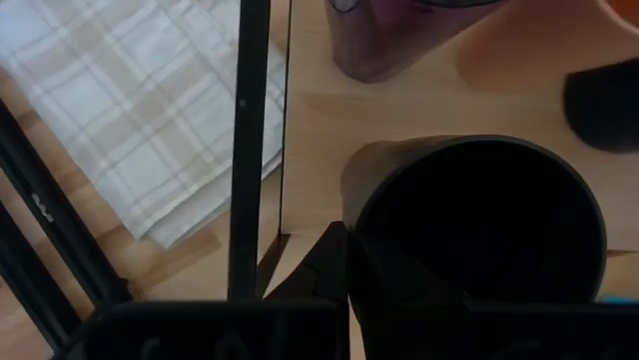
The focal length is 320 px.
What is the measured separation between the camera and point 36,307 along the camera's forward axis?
0.962ft

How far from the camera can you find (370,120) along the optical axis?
0.255 meters

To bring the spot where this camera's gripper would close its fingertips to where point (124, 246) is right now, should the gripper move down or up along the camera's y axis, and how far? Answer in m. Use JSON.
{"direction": "down", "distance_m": 0.041}

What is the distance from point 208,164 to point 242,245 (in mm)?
174

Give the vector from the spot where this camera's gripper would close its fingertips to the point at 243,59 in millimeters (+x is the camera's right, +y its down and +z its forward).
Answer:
(-39, -64, 7)

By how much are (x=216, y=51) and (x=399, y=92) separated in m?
0.158

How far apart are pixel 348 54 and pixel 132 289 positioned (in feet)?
0.957

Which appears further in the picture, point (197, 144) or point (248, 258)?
point (197, 144)

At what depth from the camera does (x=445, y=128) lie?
0.255 metres

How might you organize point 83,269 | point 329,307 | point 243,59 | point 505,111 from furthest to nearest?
point 83,269 > point 505,111 > point 243,59 > point 329,307

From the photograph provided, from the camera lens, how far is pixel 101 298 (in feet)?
0.970

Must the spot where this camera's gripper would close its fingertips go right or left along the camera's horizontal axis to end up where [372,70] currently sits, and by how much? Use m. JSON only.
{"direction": "right", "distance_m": 0.023}

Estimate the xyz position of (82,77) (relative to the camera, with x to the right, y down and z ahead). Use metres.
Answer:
(-0.204, -0.090, 0.273)

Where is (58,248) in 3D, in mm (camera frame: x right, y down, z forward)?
(-237, 59, 287)

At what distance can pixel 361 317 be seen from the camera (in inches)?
3.36

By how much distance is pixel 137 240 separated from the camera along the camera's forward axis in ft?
1.000

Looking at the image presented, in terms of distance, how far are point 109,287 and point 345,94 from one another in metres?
0.275

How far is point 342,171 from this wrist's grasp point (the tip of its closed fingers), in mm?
151

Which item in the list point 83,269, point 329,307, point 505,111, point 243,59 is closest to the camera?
point 329,307

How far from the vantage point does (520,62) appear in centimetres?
19.0

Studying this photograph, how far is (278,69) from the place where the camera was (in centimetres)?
27.8

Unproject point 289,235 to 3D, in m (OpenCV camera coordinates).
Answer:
(-0.027, 0.043, 0.268)

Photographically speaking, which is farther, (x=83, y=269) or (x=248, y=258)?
(x=83, y=269)

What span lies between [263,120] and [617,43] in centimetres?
14.8

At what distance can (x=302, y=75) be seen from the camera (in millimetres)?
252

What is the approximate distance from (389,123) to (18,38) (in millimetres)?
316

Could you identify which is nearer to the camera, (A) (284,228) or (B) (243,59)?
(B) (243,59)
